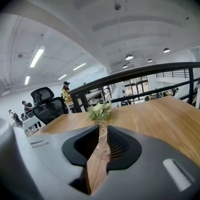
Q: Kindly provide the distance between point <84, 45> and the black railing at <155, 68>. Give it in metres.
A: 1.884 m
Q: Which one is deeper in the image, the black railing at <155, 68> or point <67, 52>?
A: Point <67, 52>
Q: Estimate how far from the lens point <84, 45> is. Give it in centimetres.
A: 133.2 cm
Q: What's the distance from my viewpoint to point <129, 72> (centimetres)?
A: 45.7 cm
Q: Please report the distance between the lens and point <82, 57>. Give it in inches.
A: 169.1 in
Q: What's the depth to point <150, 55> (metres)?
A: 4.002 m
